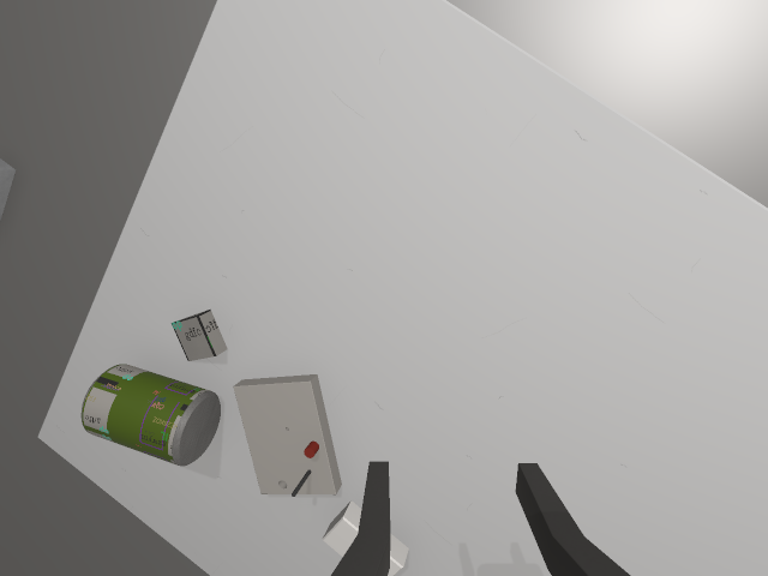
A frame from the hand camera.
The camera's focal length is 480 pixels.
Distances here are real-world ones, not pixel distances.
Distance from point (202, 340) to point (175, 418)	0.077 m
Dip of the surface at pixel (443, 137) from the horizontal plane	0°
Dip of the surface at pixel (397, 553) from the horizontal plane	89°
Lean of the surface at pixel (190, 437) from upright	0°
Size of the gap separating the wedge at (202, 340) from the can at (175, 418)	0.021 m
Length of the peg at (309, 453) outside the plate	0.012 m
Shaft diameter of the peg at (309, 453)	0.011 m
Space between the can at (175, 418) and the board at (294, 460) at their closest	0.023 m
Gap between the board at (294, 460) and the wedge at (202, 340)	0.035 m
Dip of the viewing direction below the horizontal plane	70°
